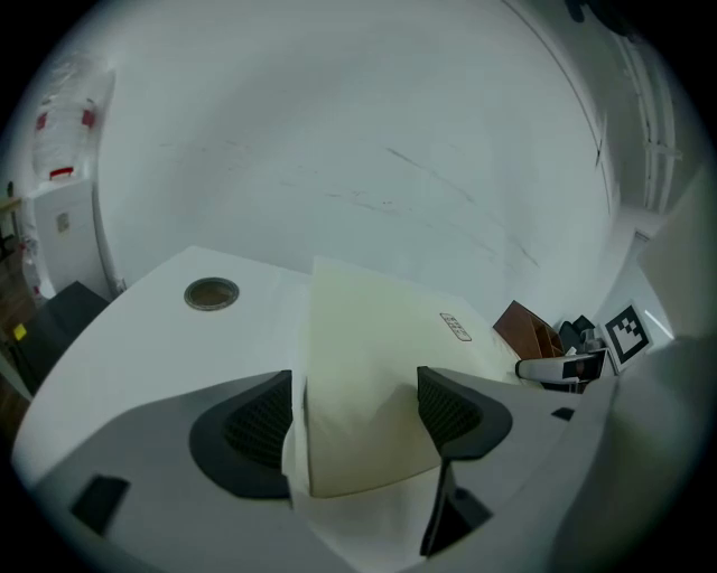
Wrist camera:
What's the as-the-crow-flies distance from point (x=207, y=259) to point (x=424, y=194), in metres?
0.538 meters
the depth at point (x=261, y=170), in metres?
About 0.348 meters from the camera.
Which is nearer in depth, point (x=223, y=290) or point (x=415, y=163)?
Point (x=223, y=290), by the look of it.
